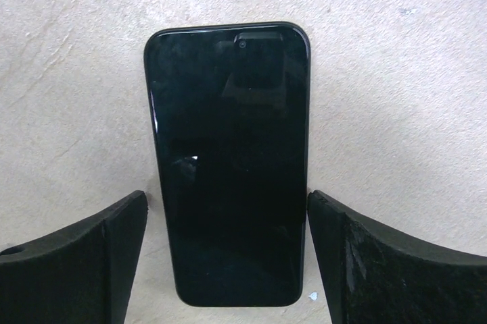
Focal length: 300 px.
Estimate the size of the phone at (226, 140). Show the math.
Real size ~ 14.5 cm
Endpoints: (226, 25), (226, 306)
Size in the image = 306 - 25 = 281 px
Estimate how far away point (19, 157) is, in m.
0.151
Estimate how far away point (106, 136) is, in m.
0.146
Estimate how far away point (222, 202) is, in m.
0.146
